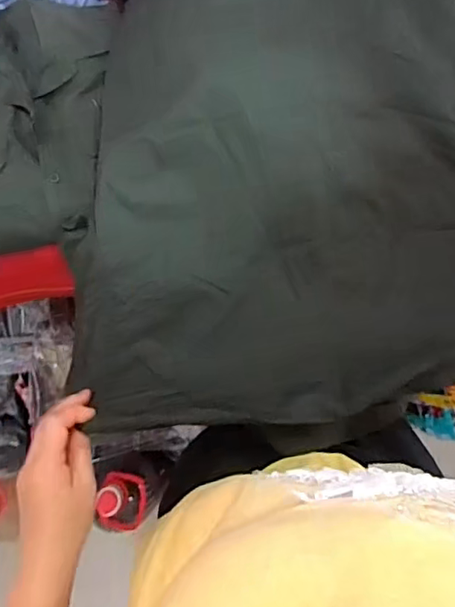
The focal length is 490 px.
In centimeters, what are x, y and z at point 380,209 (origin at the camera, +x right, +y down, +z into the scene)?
(17.6, -11.2, 54.1)

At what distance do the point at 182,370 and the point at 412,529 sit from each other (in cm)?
29.6

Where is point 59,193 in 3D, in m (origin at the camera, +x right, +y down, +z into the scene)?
(-0.225, -0.158, 0.659)

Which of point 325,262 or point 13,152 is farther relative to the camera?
point 13,152

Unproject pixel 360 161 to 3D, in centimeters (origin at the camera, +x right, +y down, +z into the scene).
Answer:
(15.4, -16.5, 53.0)

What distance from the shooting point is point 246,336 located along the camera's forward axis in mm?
565

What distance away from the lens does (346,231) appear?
21.61 inches

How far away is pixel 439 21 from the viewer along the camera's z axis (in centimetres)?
49.9

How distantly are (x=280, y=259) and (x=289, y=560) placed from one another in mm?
327

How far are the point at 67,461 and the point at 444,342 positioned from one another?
378 millimetres

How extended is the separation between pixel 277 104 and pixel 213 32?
11.5 cm

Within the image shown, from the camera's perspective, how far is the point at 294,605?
0.280 m

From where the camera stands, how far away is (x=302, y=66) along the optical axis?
1.655ft

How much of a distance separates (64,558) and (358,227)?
15.72 inches

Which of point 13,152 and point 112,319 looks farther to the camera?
point 13,152

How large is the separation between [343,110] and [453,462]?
1163 mm

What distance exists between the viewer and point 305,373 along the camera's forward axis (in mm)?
554

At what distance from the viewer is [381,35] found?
1.596ft

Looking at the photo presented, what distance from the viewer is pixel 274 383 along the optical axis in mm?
554

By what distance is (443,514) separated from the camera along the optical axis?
30.1cm
